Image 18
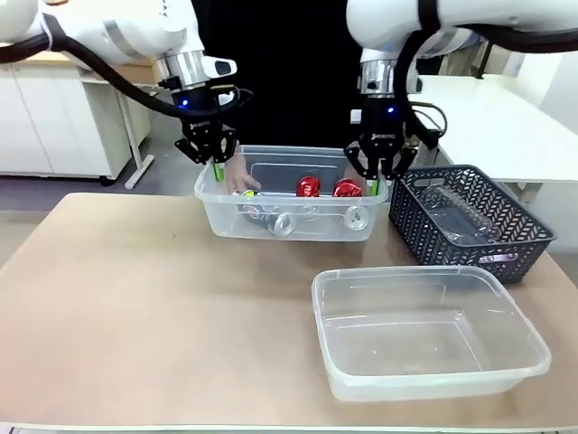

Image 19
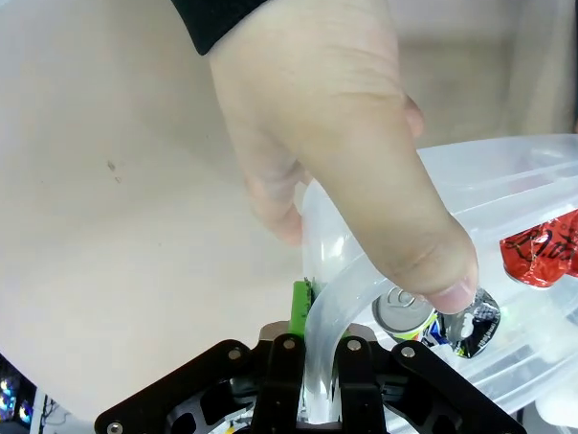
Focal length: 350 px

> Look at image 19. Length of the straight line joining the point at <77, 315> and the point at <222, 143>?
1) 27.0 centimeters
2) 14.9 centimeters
1)
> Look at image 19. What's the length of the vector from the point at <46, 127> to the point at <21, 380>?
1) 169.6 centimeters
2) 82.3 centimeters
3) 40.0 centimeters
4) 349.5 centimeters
1)
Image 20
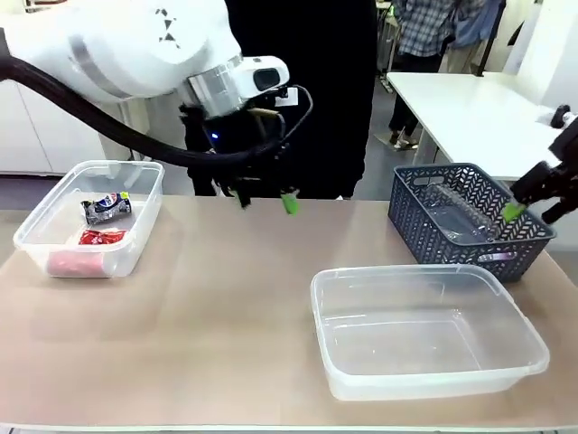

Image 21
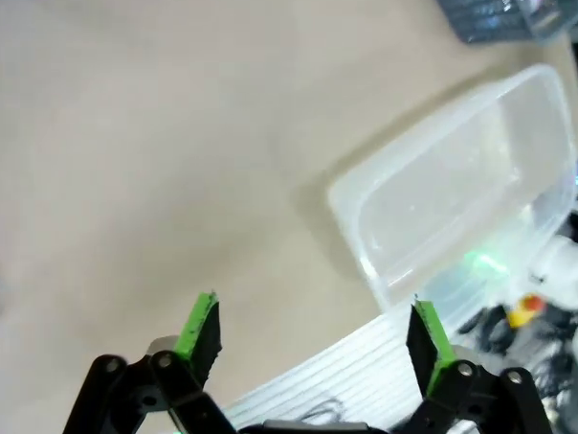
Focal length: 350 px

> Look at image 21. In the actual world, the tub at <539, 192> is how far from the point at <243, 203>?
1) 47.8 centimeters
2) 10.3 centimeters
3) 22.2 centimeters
1)
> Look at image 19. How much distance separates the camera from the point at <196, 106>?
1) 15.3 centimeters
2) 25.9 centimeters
2)
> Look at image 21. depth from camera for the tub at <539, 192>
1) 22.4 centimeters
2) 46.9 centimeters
2)
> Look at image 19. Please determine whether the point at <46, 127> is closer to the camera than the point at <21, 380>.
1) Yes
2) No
1)
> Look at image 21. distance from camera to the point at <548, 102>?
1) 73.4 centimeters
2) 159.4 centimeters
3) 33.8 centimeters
3)
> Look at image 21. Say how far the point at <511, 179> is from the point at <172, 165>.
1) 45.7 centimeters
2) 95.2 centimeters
1)
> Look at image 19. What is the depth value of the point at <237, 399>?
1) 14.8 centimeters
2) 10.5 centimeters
2)
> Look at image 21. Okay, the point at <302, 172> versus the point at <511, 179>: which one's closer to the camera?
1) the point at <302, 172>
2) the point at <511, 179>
1)
